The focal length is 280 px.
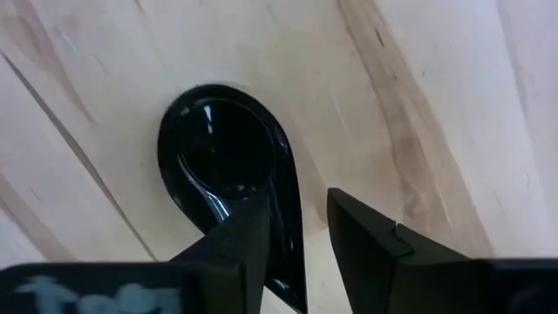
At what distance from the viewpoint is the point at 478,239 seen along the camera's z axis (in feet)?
0.44

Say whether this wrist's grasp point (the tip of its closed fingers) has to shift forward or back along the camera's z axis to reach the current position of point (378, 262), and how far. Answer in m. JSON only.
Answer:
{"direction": "back", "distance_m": 0.044}

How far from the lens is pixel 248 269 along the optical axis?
0.212ft

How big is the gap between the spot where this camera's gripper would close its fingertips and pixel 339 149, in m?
0.03

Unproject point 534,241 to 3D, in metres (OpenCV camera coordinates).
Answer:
(0.124, 0.041, 0.135)

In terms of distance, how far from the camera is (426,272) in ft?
0.16

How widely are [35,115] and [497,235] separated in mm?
212

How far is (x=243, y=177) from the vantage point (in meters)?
0.12

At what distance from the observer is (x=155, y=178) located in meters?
0.12

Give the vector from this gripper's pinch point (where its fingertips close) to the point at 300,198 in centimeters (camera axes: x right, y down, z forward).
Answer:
(-0.1, 0.0, 1.7)

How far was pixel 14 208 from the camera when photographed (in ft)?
0.41

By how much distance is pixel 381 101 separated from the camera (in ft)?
0.38

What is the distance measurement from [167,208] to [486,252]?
153 millimetres

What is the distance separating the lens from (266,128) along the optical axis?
0.11 m

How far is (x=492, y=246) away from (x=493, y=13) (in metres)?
0.10

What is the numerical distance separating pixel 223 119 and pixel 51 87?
0.07 m

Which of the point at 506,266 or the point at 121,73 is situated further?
the point at 121,73

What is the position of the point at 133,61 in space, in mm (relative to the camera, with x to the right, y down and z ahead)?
(-56, -36, 109)

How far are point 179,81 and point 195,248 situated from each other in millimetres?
73

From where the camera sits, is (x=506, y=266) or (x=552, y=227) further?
(x=552, y=227)

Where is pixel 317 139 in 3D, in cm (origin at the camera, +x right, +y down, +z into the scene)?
(1.7, -0.7, 11.9)

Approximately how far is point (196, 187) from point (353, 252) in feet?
0.22

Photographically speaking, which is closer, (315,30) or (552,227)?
(315,30)

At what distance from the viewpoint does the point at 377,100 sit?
0.12 meters

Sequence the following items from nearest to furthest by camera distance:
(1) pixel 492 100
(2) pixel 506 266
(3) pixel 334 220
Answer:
(2) pixel 506 266 < (3) pixel 334 220 < (1) pixel 492 100

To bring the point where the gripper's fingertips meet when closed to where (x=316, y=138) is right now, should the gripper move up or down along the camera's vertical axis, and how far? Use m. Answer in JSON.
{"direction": "up", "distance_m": 0.026}

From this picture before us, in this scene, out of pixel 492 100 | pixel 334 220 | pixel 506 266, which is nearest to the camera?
pixel 506 266
